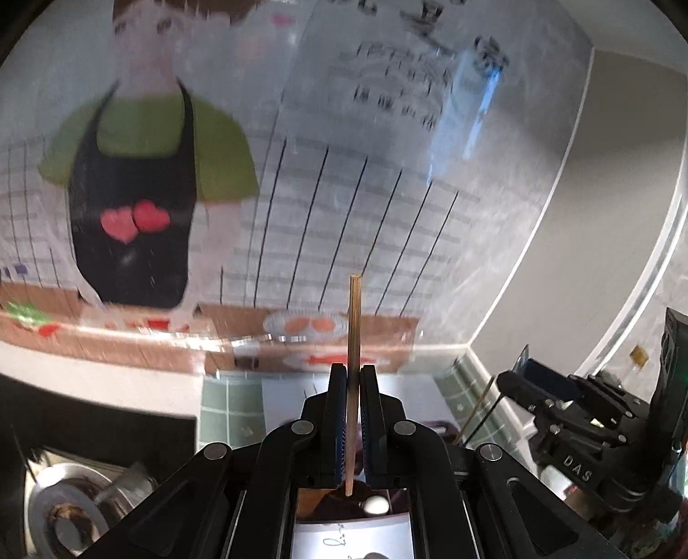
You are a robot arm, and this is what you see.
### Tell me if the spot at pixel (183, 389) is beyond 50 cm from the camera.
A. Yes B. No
B

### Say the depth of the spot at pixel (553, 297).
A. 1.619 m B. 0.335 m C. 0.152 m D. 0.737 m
B

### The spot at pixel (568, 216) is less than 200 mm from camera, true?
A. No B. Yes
A

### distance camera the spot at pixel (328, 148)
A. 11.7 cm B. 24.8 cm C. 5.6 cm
B

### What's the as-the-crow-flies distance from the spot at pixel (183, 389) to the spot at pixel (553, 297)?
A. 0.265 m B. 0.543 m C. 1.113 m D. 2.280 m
B

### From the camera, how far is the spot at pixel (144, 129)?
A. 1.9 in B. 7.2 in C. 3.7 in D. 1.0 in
B

